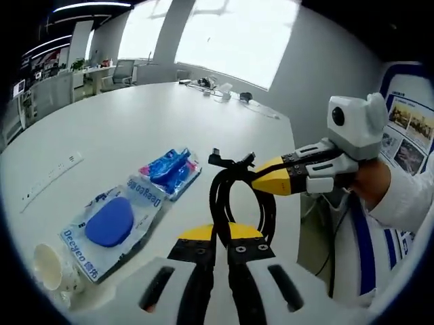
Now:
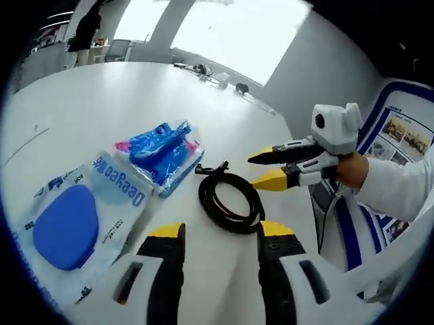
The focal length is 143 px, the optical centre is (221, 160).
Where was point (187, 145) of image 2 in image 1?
[189, 165]
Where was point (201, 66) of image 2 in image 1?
[204, 80]
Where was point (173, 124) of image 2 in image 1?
[178, 150]
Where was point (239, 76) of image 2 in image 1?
[243, 82]
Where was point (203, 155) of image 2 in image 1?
[201, 171]
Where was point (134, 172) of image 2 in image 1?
[154, 187]
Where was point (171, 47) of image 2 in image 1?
[175, 62]
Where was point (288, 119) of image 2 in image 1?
[296, 119]
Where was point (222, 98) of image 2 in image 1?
[226, 111]
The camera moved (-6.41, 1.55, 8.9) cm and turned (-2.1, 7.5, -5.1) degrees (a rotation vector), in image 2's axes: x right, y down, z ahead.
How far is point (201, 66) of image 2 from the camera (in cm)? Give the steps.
Same point in image 1: (204, 80)
Lens distortion: too large to triangulate
Depth by eye ≈ 118.4 cm
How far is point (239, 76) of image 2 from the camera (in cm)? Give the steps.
Same point in image 1: (243, 82)
Lens distortion: too large to triangulate
Depth by eye ≈ 176.4 cm
